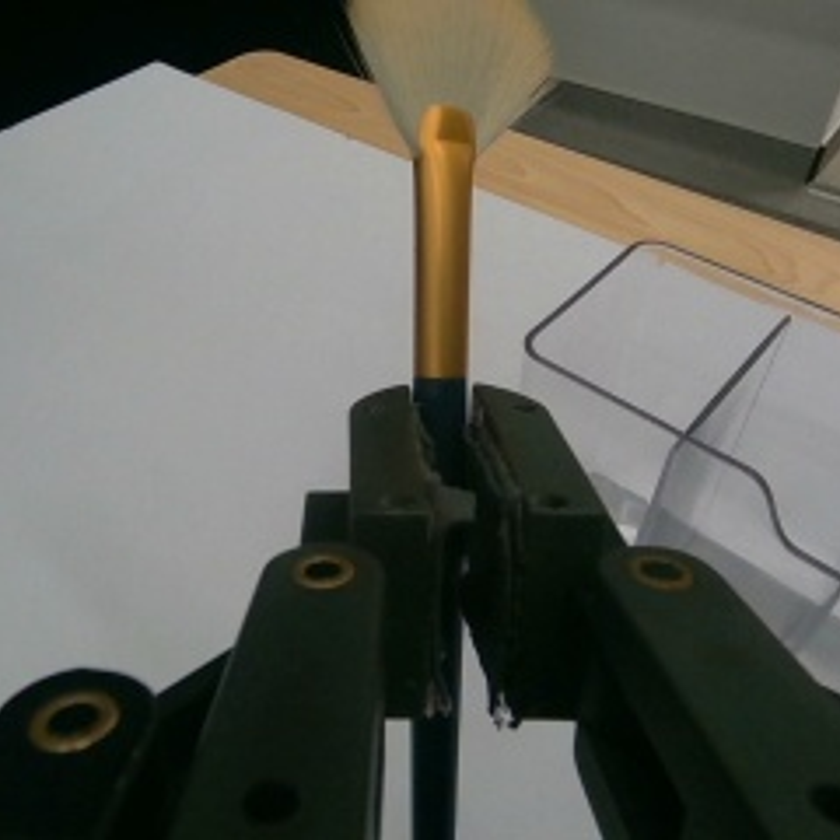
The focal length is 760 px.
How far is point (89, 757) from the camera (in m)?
0.054
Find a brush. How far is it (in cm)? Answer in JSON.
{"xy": [456, 54], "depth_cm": 9.6}
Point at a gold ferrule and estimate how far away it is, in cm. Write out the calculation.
Position in the image: (446, 131)
Opposite edges: (444, 106), (444, 376)
Size in the image = 376 - 106 = 270 px
Actual size ≈ 3.4 cm
Depth = focal length · actual size / size in the image = 760 · 3.4 / 270 = 9.6 cm
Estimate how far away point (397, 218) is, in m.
0.406
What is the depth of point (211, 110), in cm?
50.1
